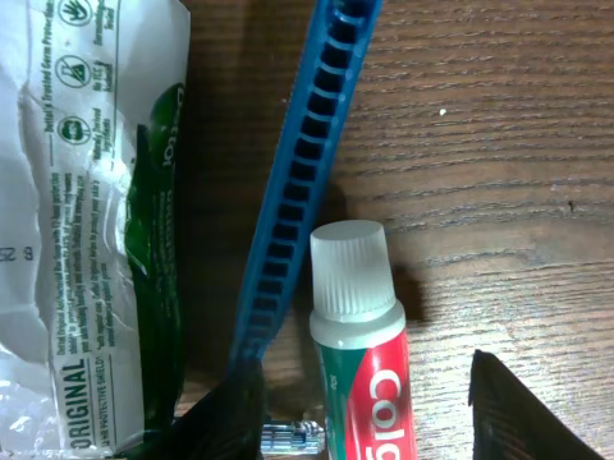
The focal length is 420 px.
Straight-line range from the fingertips to the blue comb near (343, 23): 77 mm.
